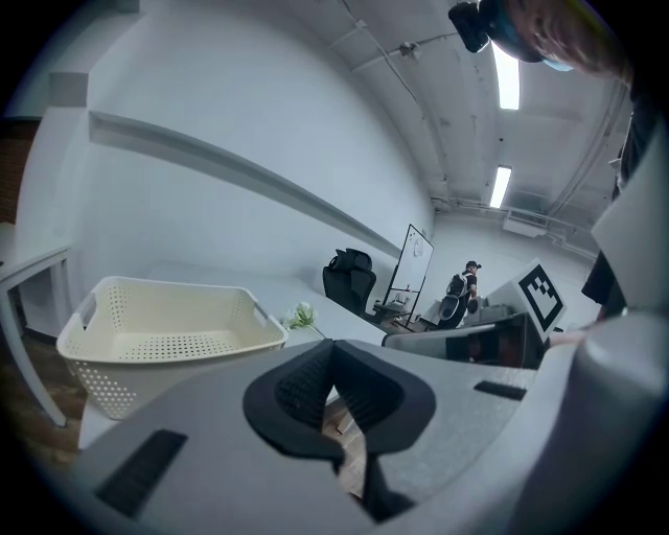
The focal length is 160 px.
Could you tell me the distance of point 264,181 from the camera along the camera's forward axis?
3.485 feet

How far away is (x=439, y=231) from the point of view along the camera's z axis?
3844mm

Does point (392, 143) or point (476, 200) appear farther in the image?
point (476, 200)

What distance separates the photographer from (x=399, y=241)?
259.4 cm

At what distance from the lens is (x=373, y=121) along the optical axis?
148.0cm

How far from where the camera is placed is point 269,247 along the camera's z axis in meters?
1.240

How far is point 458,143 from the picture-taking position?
1729 millimetres

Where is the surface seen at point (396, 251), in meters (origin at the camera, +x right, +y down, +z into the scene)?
(1.150, -0.260, 2.813)

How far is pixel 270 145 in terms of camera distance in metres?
0.888

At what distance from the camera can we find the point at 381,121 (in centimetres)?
156.4

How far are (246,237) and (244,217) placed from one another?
5.87 inches

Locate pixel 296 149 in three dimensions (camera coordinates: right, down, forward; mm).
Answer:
(-291, -878, 1026)

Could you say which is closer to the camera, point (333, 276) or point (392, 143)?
point (333, 276)

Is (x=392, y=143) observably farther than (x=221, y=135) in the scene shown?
Yes

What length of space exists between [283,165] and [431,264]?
4.221 m

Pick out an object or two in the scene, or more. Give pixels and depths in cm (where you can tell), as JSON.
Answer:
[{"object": "whiteboard", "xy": [412, 266], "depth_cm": 224.1}, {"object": "basket", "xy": [168, 335]}, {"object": "person", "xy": [471, 279]}]

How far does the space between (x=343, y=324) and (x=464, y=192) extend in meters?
4.029

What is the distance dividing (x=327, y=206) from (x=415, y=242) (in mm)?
1420
